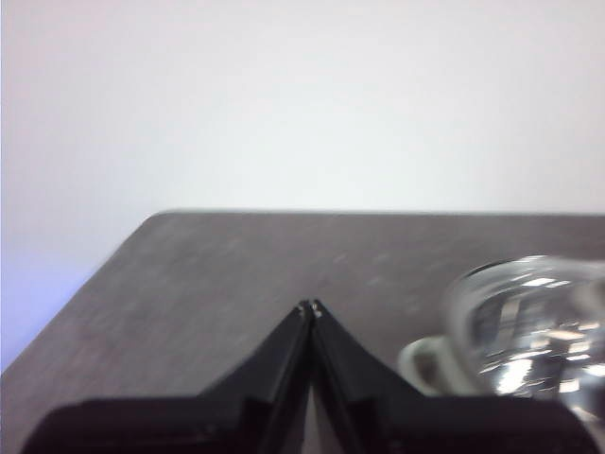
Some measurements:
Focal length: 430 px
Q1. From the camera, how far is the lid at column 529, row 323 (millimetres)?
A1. roughly 401 millimetres

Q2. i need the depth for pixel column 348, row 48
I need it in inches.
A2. roughly 28.3 inches

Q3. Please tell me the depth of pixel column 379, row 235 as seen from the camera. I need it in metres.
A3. roughly 0.795 metres

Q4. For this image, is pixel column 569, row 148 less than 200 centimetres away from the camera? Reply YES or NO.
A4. YES

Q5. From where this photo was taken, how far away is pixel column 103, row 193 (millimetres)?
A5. roughly 834 millimetres

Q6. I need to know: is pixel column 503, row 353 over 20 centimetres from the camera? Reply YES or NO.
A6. YES

